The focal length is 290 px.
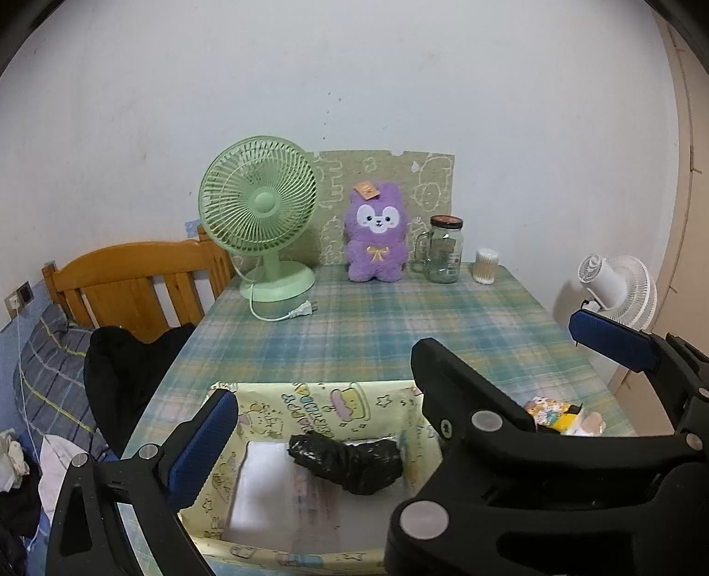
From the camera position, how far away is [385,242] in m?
0.592

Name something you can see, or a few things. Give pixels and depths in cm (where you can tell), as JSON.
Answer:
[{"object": "glass jar", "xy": [444, 251]}, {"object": "white folded cloth", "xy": [263, 482], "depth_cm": 22.5}, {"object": "yellow cartoon-print fabric box", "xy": [333, 401], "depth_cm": 23.8}, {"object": "green fan", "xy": [263, 218], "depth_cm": 45.0}, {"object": "purple plush", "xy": [377, 232], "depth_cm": 58.7}, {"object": "cotton-swab tub", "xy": [486, 266], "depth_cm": 59.5}]

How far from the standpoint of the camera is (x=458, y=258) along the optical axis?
23.12 inches

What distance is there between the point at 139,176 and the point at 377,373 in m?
0.777

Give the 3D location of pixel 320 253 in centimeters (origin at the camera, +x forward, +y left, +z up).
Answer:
(70.9, 8.4, 8.6)

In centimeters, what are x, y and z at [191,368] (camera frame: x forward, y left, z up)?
(38.5, 25.7, -12.3)

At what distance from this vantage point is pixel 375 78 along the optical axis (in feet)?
1.681

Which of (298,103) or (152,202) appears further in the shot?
(152,202)

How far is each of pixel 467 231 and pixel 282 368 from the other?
55.6 cm

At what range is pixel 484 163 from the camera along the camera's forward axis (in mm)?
602

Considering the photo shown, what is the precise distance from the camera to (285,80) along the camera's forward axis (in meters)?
0.506

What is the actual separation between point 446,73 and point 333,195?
41.3 centimetres

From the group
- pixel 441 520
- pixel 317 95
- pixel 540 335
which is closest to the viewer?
pixel 441 520

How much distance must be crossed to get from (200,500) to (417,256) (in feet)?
2.211

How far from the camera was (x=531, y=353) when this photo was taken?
0.394 meters

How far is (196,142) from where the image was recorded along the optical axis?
21.82 inches

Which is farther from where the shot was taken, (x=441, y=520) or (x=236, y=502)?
(x=236, y=502)

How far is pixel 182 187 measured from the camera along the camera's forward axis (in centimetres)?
60.1
